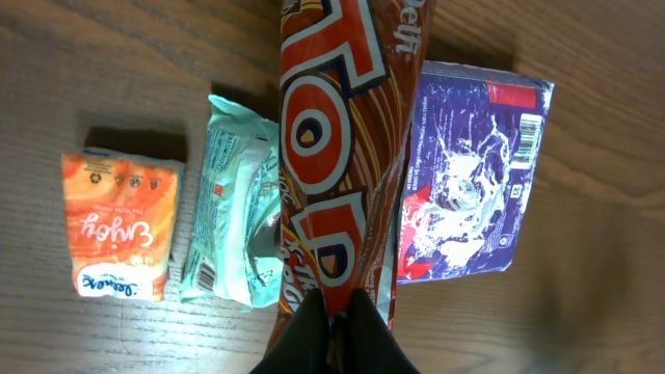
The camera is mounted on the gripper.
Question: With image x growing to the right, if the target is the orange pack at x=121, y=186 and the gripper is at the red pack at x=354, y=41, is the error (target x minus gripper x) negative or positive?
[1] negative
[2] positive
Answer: [1]

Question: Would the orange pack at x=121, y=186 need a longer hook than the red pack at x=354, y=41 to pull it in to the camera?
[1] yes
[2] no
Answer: [1]

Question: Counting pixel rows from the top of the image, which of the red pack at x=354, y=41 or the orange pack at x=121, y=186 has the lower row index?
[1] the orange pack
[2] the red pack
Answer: [2]

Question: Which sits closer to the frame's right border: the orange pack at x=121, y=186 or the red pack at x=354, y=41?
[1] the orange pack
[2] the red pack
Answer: [2]

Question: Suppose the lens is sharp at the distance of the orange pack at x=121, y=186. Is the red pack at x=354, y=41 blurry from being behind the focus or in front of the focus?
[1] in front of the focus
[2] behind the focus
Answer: [1]

